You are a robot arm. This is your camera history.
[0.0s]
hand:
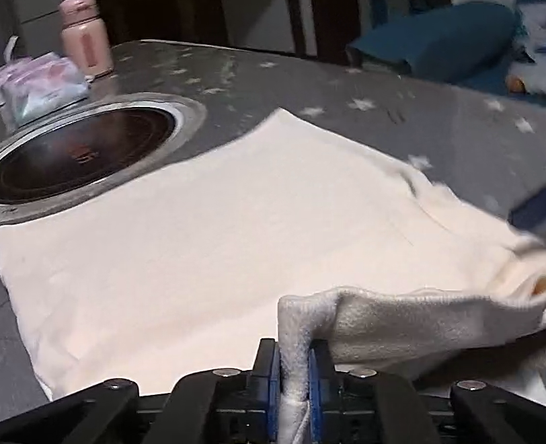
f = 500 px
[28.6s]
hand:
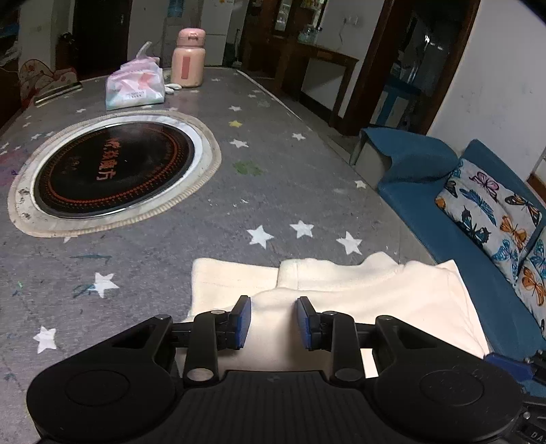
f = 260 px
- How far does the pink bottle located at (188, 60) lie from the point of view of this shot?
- Depth: 0.472 meters.
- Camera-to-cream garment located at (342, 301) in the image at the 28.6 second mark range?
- I'd estimate 0.171 meters.
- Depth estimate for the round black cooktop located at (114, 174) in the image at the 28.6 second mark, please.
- That's 0.258 meters.
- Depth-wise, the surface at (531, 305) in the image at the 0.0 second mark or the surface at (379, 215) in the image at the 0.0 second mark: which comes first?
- The surface at (531, 305) in the image at the 0.0 second mark, it seems.
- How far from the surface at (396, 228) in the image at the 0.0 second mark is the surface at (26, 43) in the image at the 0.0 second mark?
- Around 4.513 meters, point to point.
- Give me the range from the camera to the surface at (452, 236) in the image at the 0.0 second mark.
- I'd say 0.265 meters.
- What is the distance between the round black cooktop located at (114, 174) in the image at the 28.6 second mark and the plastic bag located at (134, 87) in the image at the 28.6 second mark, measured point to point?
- About 0.246 meters.
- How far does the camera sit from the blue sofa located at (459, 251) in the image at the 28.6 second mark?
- Roughly 0.828 meters from the viewpoint.
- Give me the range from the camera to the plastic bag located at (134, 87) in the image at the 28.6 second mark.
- Roughly 0.382 meters from the viewpoint.
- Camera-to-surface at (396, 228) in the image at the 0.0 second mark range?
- Roughly 0.282 meters.
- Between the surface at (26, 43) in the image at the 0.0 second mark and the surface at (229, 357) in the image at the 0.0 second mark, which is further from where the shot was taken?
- I think the surface at (26, 43) in the image at the 0.0 second mark.
